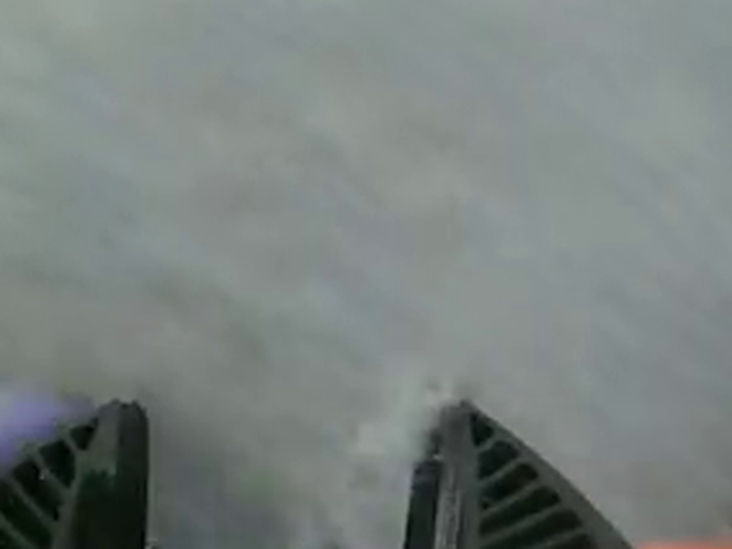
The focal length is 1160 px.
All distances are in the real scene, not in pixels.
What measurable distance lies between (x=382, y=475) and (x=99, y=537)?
19.0 cm

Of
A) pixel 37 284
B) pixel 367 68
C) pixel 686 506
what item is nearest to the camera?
pixel 686 506

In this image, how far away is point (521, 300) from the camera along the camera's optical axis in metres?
0.327

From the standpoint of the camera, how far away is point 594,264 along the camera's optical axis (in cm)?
33.3

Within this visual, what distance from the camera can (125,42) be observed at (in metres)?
0.379

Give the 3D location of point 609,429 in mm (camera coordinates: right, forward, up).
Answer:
(62, 309, -39)

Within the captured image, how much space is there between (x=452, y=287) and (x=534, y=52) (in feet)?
0.294

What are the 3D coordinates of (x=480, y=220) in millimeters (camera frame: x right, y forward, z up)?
(33, 340, 16)

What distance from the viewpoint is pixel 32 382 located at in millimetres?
316

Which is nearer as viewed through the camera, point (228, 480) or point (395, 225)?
point (228, 480)

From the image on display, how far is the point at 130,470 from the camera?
12.0 centimetres

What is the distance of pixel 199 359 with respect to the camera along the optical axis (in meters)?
0.319

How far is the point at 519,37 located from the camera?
1.230 feet

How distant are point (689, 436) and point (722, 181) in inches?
3.18

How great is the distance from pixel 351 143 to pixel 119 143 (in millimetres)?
73

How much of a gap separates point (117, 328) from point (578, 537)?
0.235 meters

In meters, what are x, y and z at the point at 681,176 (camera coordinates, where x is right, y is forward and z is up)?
(0.091, 0.347, 0.029)

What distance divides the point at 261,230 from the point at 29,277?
70mm

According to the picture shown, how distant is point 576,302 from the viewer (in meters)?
0.327

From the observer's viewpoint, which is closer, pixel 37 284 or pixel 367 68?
pixel 37 284

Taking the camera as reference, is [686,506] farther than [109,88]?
No

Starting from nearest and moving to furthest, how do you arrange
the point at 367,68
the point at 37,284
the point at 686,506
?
the point at 686,506, the point at 37,284, the point at 367,68

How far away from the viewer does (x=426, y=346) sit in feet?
1.053
